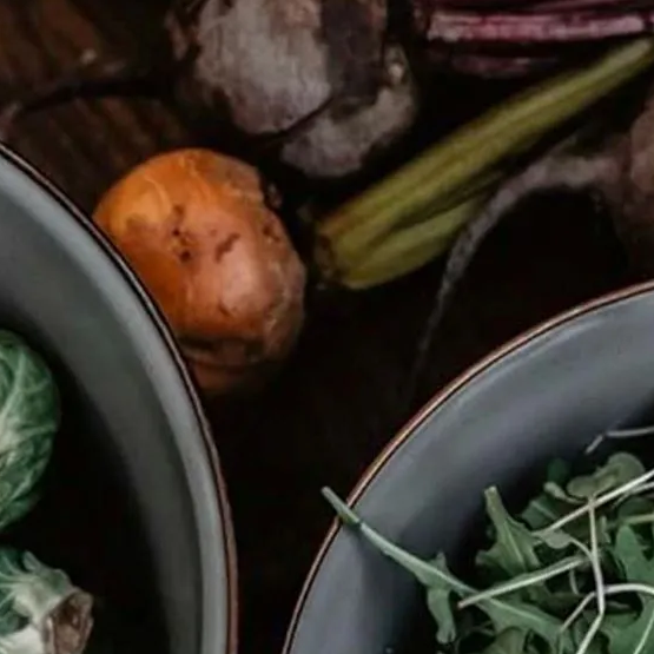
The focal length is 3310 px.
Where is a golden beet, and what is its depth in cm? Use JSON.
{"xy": [210, 262], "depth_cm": 60.4}
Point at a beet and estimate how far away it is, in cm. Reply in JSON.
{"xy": [291, 46], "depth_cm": 60.2}
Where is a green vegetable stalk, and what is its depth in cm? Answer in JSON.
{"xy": [463, 172], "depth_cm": 61.3}
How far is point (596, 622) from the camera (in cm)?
54.1
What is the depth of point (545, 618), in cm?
54.5
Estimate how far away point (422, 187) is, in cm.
61.3
